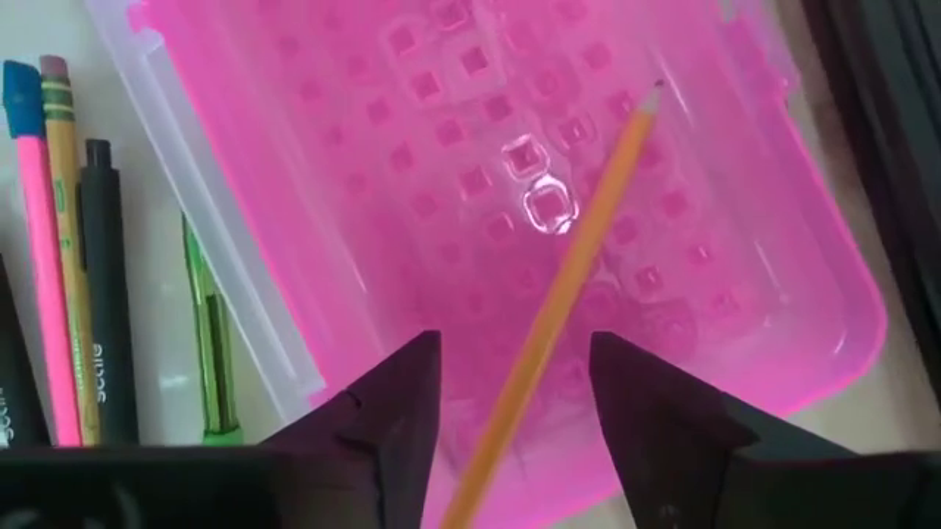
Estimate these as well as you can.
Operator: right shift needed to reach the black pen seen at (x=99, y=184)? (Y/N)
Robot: N
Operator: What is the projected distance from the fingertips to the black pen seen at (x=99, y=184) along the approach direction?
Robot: 5.4 centimetres
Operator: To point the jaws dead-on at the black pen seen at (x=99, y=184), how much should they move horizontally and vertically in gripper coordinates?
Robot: Left 12.9 centimetres, then up 2.8 centimetres
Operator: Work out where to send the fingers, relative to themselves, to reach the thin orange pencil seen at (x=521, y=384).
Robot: Right 0.3 centimetres, then down 2.3 centimetres, then forward 2.0 centimetres
